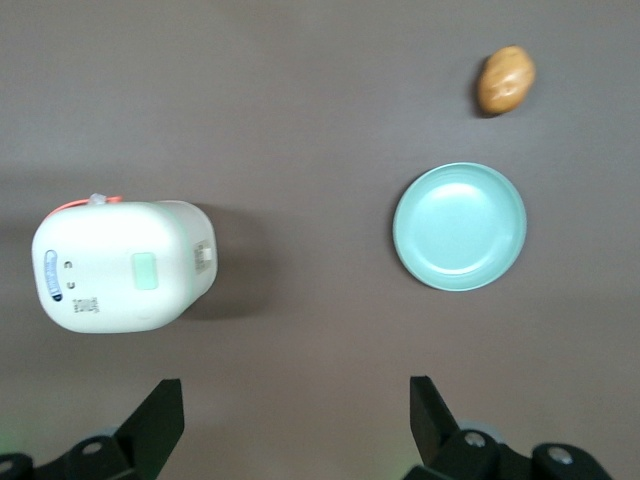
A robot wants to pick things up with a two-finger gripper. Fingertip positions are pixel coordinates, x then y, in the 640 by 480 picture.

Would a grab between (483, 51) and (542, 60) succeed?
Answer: No

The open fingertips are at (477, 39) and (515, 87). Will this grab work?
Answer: No

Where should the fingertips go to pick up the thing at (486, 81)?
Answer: [[475, 73], [531, 93]]

